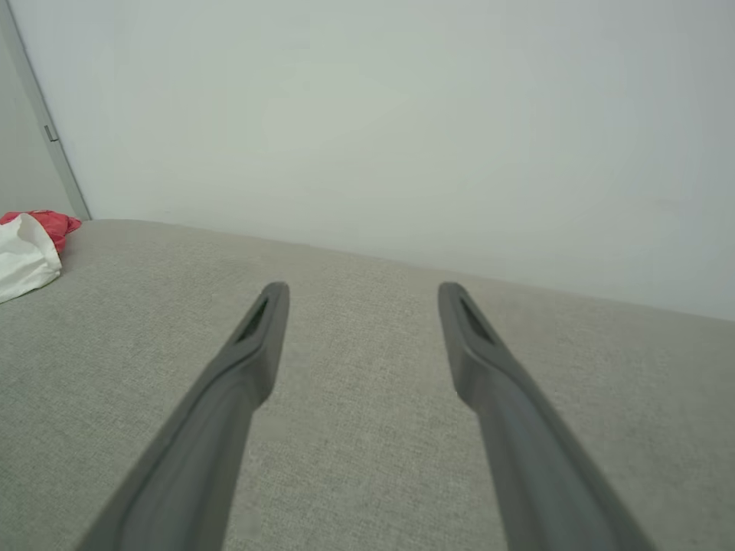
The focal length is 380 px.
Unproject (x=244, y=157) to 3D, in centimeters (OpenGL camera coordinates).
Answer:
(-23.2, 22.4, -69.5)

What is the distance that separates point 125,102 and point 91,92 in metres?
0.095

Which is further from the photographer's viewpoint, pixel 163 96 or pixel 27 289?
pixel 163 96

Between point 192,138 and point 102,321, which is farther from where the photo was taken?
point 192,138

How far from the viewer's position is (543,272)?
2.001ft

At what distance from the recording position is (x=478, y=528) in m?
0.209

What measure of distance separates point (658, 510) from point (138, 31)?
929 millimetres

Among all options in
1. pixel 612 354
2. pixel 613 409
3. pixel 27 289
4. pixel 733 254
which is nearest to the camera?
pixel 613 409

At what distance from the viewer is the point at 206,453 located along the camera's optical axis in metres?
0.064

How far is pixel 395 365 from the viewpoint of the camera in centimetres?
31.3

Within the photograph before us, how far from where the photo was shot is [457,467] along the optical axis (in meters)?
0.238

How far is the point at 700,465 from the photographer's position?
24.2 cm

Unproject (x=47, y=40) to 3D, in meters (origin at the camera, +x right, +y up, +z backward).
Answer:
(-0.663, 0.487, -0.717)

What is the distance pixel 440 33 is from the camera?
1.640ft

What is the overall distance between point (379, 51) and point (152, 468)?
1.957 feet

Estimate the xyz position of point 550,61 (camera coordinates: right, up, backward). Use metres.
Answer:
(0.235, 0.276, -0.476)

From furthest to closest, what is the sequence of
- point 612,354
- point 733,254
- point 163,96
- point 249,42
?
point 163,96, point 249,42, point 733,254, point 612,354

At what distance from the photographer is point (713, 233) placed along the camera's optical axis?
505 millimetres

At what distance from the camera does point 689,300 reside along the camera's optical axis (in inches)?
21.83

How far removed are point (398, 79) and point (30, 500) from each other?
0.597 m

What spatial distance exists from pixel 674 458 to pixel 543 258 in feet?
1.278

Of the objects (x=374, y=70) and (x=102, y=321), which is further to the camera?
(x=374, y=70)

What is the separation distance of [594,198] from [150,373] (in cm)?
58.5
